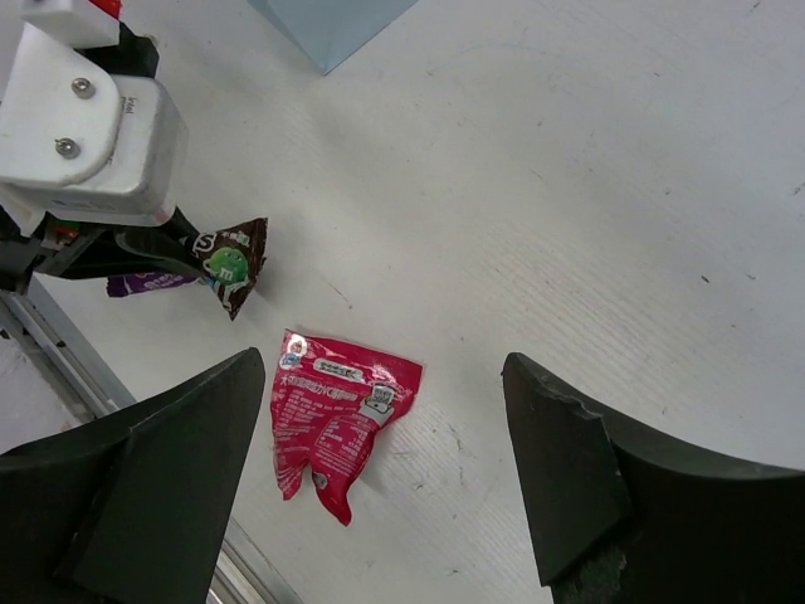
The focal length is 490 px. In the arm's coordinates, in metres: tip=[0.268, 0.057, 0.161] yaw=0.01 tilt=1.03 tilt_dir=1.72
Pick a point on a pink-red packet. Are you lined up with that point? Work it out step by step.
Pink-red packet: pixel (333, 422)
Spot straight below the gripper: (449, 367)
Error right in the image ≈ -0.063 m
Error up in the image ≈ -0.031 m
Image right, in the arm's axes = (cos(yaw), sin(yaw)) = (cos(0.01), sin(0.01)) = (1.000, 0.010)
Image up, in the arm's axes = (-sin(yaw), cos(yaw)) = (-0.010, 1.000)
Move = error right × image right + error up × image up = -0.063 × (1.000, 0.010) + (-0.031) × (-0.010, 1.000) = (-0.063, -0.032) m
Goal = tip + move = (0.268, 0.057) + (-0.063, -0.032) = (0.205, 0.025) m
Length of the move = √((-0.063)² + (-0.032)²) = 0.071 m
Lined up (within 0.02 m)? 0.071 ≥ 0.02, so no
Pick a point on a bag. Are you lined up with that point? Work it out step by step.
Bag: pixel (330, 25)
Spot straight below the gripper: (449, 367)
Error right in the image ≈ -0.067 m
Error up in the image ≈ 0.207 m
Image right, in the arm's axes = (cos(yaw), sin(yaw)) = (cos(0.01), sin(0.01)) = (1.000, 0.010)
Image up, in the arm's axes = (-sin(yaw), cos(yaw)) = (-0.010, 1.000)
Move = error right × image right + error up × image up = -0.067 × (1.000, 0.010) + 0.207 × (-0.010, 1.000) = (-0.069, 0.206) m
Goal = tip + move = (0.268, 0.057) + (-0.069, 0.206) = (0.199, 0.263) m
Length of the move = √((-0.069)² + 0.206²) = 0.217 m
Lined up (within 0.02 m)? 0.217 ≥ 0.02, so no
